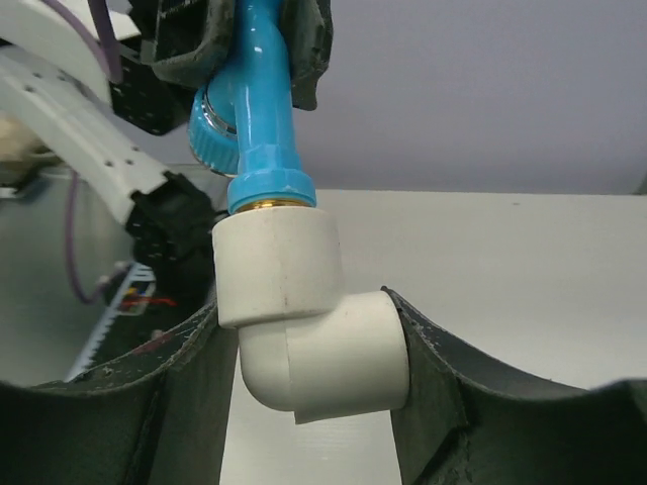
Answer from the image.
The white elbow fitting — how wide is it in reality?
That'd be about 5.0 cm.

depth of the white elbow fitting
I'd estimate 10.5 cm.

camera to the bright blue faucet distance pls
The depth is 12.5 cm.

